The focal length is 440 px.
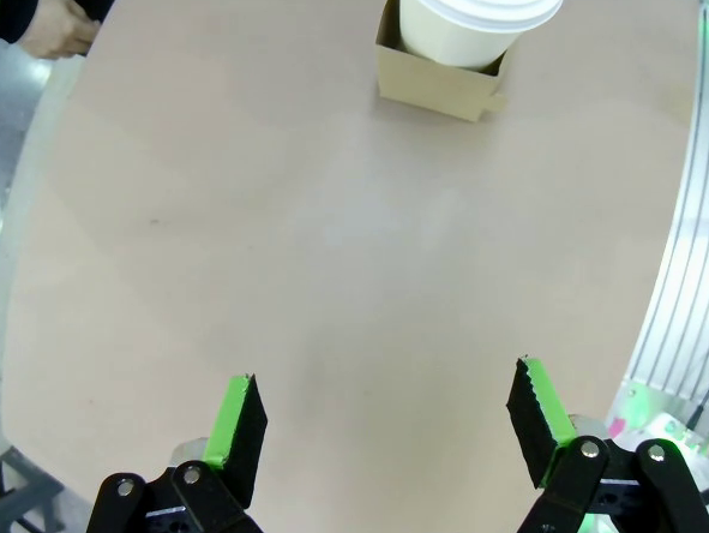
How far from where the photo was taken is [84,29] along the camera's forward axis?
1.211ft

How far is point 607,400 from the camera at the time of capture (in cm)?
33.1

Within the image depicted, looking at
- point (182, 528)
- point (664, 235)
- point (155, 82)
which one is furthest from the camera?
point (155, 82)

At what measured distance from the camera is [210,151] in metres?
0.360

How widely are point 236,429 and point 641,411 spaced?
0.533 meters

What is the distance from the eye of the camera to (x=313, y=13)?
0.356 meters

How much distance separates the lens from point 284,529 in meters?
0.350

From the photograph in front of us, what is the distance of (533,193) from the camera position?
339 millimetres

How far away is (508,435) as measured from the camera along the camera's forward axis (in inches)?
13.28

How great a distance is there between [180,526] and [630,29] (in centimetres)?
50.9

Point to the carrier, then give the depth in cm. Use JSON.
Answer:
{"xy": [440, 79], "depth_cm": 27.8}

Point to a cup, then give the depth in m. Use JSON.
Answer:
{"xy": [476, 19], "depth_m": 0.181}

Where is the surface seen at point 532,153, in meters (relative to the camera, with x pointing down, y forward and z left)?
(-0.097, 0.340, -0.150)

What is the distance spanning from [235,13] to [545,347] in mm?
417

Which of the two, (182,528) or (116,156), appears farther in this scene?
(116,156)

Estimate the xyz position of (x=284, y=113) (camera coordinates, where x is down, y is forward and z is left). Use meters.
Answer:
(-0.132, 0.356, 0.060)

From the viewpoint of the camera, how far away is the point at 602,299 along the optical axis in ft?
1.093

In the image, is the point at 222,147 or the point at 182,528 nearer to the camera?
the point at 182,528

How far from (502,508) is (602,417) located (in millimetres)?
123
